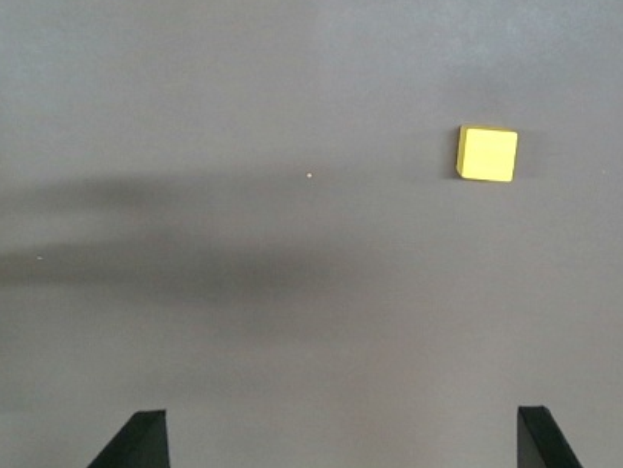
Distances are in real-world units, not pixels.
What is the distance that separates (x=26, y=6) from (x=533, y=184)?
554 millimetres

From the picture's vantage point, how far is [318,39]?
0.598 meters

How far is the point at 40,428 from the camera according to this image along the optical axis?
0.758 meters

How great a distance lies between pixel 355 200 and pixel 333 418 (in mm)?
263

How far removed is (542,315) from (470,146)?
221 millimetres

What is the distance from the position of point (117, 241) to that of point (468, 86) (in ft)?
1.363

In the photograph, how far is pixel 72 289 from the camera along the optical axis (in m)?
0.704

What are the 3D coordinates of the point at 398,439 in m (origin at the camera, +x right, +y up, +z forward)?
(0.103, -0.243, 0.706)

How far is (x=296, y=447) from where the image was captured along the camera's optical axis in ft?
2.378

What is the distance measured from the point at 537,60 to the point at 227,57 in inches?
12.51

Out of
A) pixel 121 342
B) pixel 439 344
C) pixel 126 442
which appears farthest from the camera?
pixel 121 342

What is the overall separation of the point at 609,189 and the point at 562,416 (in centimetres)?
27.3

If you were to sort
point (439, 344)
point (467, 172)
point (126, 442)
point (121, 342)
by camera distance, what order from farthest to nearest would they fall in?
point (121, 342) → point (439, 344) → point (467, 172) → point (126, 442)

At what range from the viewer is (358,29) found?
1.939 feet

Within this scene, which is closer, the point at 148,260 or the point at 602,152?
the point at 602,152

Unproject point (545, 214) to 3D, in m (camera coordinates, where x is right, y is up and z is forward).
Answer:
(0.252, 0.021, 0.615)

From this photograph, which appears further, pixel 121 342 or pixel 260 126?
pixel 121 342

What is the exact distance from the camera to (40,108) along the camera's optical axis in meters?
0.653

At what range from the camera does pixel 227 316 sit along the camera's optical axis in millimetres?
690

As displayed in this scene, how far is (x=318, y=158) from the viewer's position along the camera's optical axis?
24.84 inches

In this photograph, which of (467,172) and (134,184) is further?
(134,184)

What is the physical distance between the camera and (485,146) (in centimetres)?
55.9

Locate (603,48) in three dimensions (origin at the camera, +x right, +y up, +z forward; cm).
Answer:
(29.7, 18.9, 56.4)
